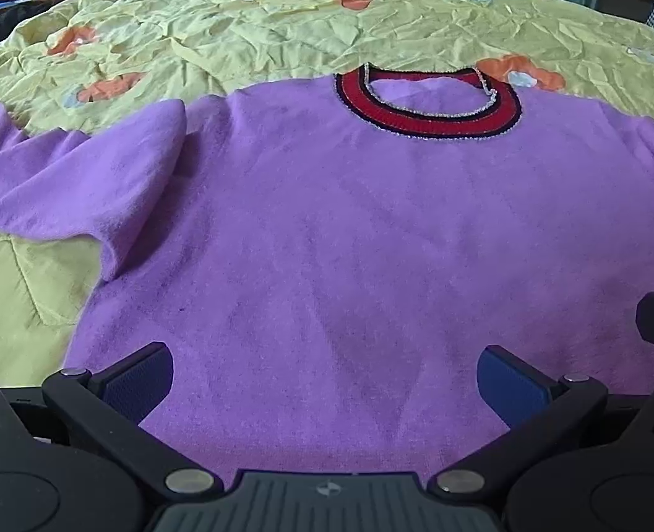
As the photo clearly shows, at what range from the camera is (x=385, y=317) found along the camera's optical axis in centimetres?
25.0

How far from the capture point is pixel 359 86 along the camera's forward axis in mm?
390

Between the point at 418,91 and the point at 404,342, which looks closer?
the point at 404,342

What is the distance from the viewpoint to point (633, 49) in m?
0.491

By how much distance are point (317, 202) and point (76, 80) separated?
1.168ft

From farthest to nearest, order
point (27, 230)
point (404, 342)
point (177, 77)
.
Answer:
point (177, 77)
point (27, 230)
point (404, 342)

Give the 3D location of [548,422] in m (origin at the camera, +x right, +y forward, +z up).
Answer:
(0.041, 0.076, -0.030)

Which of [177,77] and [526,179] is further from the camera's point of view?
[177,77]

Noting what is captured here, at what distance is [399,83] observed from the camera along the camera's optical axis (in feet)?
1.271

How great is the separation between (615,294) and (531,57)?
331mm

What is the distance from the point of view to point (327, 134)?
351mm

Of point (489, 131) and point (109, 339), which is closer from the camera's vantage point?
point (109, 339)

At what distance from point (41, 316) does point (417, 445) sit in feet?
0.781

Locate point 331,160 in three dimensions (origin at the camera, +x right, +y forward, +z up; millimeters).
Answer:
(3, 332, 78)

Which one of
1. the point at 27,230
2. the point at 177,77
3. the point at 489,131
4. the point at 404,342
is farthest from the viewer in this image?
the point at 177,77

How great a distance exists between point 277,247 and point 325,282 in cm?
4.0

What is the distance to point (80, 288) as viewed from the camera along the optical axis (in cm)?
26.9

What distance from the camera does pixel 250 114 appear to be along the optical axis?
362 millimetres

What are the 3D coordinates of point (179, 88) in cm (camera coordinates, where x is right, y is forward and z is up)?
(-14.4, 40.7, 17.1)

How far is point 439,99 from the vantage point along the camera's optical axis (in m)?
0.369

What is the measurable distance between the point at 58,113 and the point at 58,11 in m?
0.359

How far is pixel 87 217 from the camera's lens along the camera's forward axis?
268 mm

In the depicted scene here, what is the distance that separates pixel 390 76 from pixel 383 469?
345 mm
